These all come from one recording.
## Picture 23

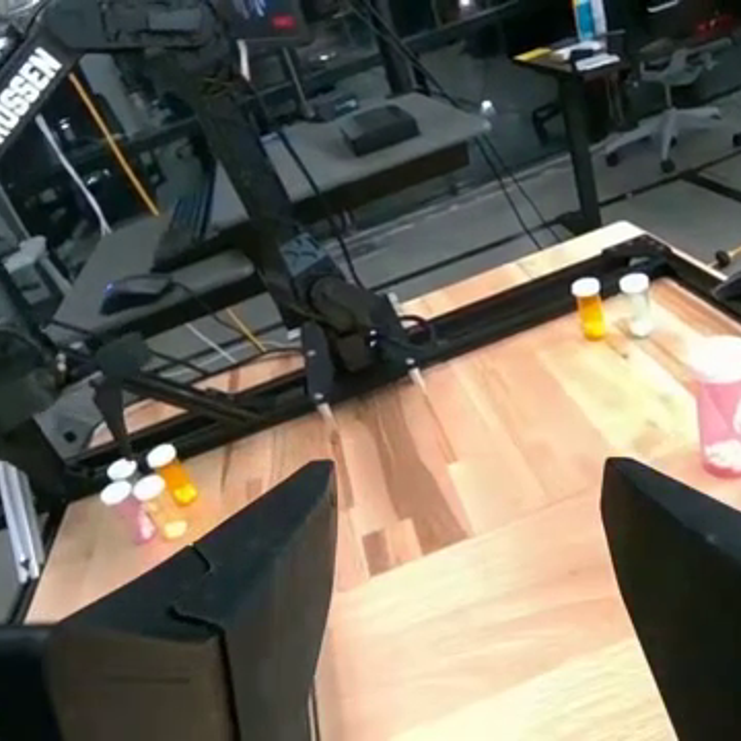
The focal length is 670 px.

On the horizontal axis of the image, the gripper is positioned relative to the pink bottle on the left.
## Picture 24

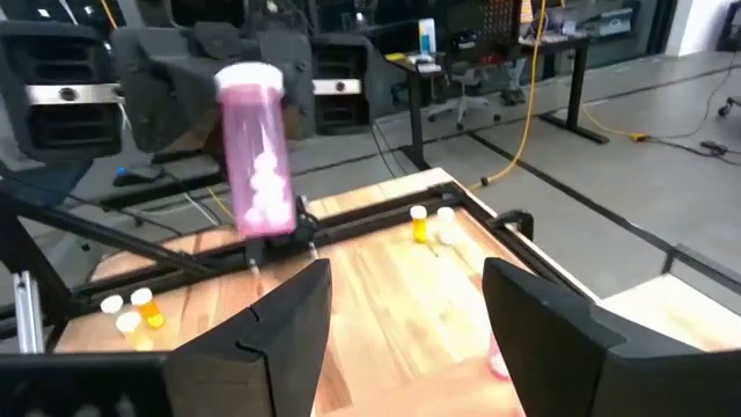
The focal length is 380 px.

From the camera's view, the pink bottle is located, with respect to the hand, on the left.
